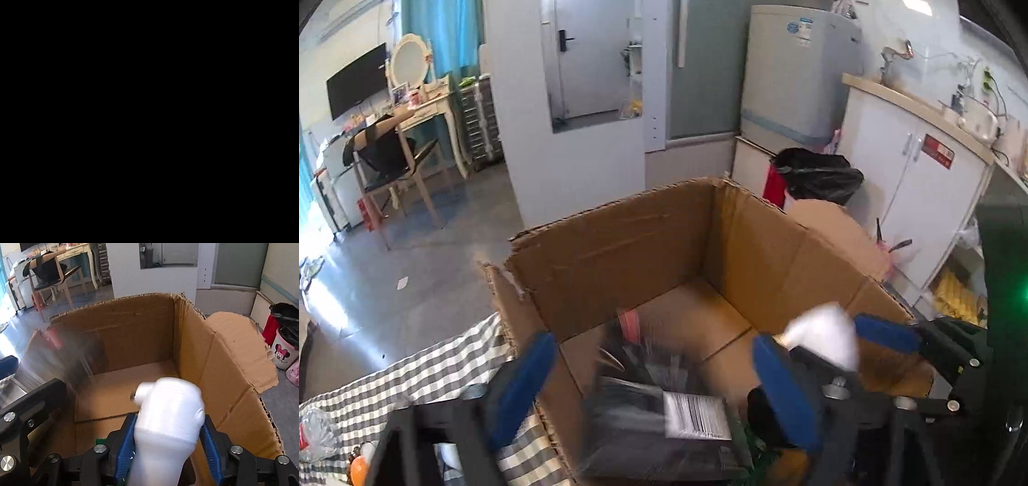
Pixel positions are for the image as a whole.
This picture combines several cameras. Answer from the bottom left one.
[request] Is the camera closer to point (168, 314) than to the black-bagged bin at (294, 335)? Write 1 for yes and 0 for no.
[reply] 1
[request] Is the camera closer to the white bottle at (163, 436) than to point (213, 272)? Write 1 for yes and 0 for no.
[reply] 1
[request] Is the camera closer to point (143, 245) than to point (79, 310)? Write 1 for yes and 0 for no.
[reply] 0
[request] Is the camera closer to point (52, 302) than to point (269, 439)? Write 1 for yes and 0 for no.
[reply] 0
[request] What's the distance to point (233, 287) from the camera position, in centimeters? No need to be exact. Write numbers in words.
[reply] one hundred thirteen centimetres
